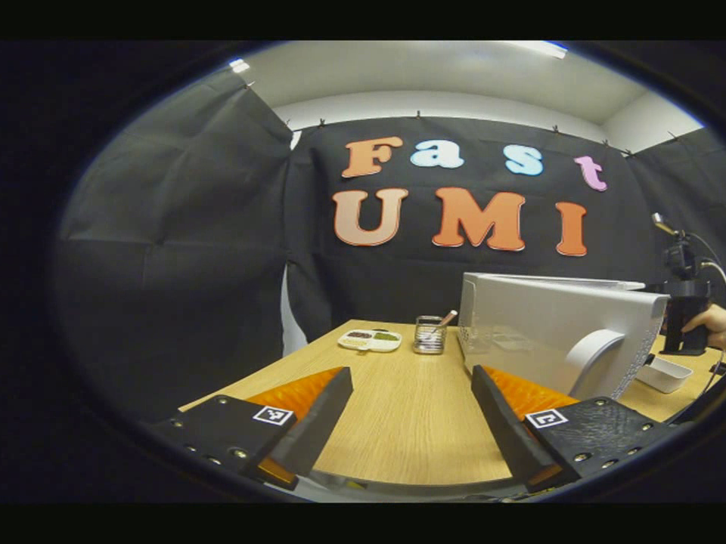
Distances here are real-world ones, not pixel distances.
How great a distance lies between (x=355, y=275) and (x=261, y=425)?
99.0cm

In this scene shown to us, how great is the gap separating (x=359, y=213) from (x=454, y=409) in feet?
3.034

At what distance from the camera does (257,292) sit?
0.974 m

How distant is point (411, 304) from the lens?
3.277 ft

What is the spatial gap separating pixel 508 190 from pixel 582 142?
1.914 feet

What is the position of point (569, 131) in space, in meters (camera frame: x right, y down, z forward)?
(1.044, -0.898, 0.721)

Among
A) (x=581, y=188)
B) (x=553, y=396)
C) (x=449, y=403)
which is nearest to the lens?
(x=553, y=396)

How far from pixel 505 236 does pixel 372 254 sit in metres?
0.569

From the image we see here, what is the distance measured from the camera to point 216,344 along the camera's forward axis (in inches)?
29.20

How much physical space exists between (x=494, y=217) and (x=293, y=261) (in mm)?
928

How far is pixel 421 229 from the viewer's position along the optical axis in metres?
0.958

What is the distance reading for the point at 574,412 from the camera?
0.176 ft

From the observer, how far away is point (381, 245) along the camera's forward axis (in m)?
1.019

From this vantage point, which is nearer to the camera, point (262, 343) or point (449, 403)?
point (449, 403)

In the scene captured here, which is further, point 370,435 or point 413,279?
point 413,279

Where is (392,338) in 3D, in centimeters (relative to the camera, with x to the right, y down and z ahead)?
(8.6, 23.3, 72.1)

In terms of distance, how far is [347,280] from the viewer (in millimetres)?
1077

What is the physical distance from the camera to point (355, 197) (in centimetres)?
104.3

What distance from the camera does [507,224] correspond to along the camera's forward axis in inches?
33.17

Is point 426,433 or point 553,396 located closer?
point 553,396

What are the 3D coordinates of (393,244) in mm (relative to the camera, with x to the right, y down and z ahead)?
(127, -132, 1003)

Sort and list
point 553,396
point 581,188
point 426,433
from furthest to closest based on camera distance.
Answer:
point 581,188 → point 426,433 → point 553,396

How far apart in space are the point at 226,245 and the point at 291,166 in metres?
0.613
